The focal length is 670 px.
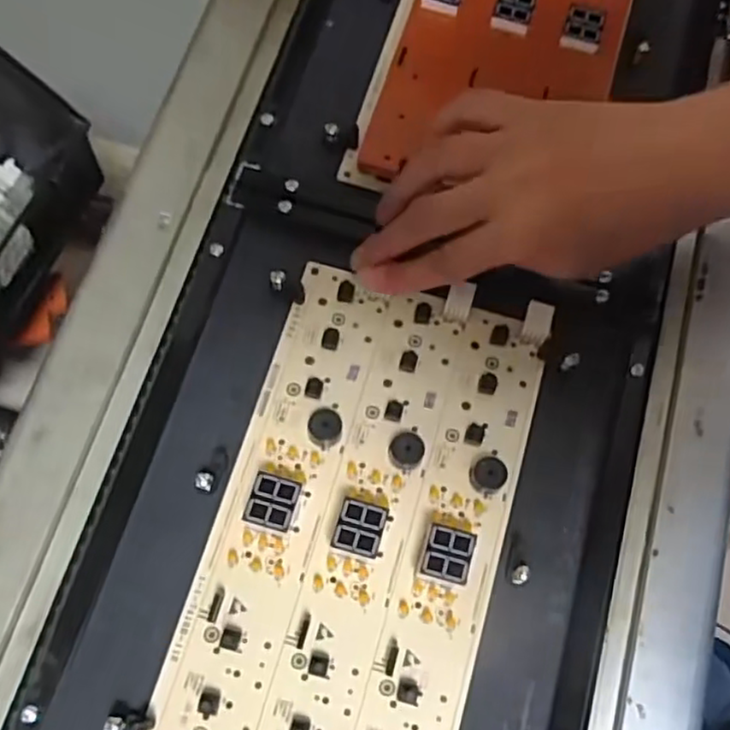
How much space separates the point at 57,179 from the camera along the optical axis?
1.085 feet

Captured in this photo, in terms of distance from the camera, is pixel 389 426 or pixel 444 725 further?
pixel 389 426

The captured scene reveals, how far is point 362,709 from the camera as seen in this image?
0.27m

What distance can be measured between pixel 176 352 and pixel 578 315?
207mm

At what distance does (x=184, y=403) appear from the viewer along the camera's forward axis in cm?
34.3

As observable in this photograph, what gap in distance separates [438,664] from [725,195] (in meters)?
0.23

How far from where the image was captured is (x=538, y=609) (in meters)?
0.29

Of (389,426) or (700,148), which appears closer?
(700,148)

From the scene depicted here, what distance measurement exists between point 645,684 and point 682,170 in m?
0.22

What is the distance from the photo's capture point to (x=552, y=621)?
29.3cm

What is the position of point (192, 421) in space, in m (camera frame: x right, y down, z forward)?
(-0.086, 0.030, 0.334)

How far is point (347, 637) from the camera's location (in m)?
0.29

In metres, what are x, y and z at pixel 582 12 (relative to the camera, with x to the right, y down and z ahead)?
(0.123, -0.195, 0.413)

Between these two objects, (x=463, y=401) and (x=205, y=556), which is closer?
(x=205, y=556)

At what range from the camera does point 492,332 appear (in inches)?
13.78

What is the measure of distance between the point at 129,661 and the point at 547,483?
210 millimetres

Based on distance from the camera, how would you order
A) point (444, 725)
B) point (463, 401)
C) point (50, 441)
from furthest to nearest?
point (463, 401) → point (50, 441) → point (444, 725)

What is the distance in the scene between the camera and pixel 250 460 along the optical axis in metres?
0.32

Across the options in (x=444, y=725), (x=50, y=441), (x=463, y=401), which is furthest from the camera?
(x=463, y=401)

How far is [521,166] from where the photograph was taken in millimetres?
294

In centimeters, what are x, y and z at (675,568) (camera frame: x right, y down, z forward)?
(14.2, 9.4, 29.5)

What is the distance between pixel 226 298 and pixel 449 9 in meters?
0.21

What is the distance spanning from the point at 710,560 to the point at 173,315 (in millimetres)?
287
